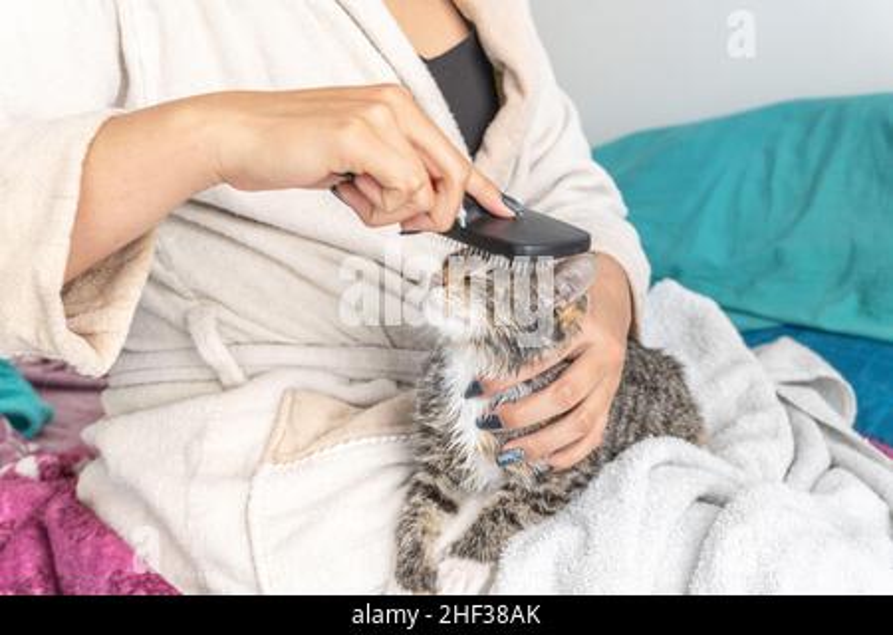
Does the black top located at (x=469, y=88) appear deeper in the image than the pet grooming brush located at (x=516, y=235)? yes
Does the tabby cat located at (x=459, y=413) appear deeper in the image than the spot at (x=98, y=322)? yes
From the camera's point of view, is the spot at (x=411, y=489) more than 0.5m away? yes
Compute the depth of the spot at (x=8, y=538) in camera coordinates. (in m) Its depth is about 1.113m.
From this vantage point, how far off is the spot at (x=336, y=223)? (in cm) Roughly 109.2cm.
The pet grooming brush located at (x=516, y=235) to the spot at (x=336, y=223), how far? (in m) I'd say 0.210m.
